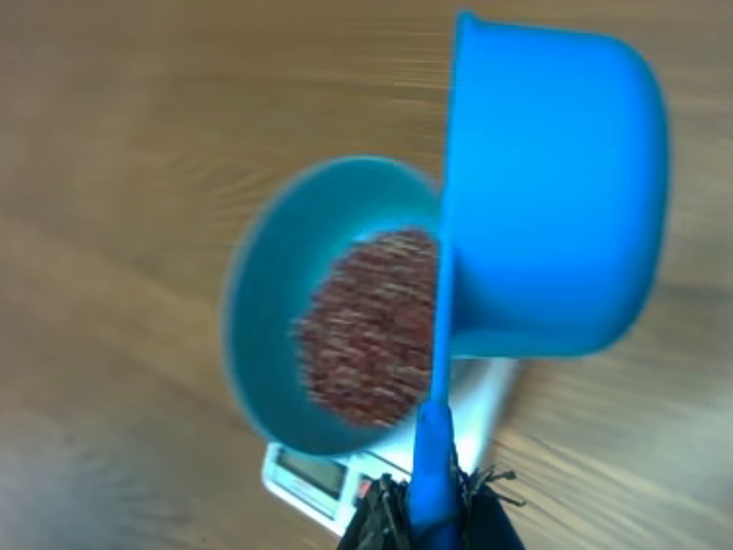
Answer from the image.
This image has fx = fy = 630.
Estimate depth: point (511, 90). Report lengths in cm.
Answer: 12.6 cm
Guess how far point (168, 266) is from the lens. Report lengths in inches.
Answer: 23.9 in
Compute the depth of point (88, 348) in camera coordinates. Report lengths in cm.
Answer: 64.9 cm
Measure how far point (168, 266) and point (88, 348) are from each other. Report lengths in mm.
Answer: 125 mm
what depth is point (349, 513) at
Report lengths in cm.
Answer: 41.6 cm
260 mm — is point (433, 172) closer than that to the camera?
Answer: no
